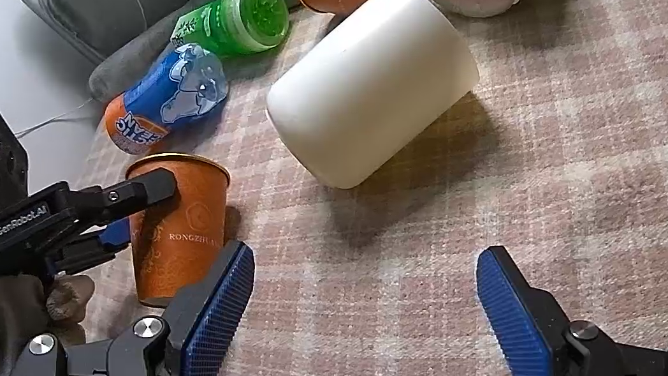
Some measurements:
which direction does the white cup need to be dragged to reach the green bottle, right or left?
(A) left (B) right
(A) left
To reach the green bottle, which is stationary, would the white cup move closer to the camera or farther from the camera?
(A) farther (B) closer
(A) farther
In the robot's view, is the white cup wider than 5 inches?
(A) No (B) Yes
(A) No
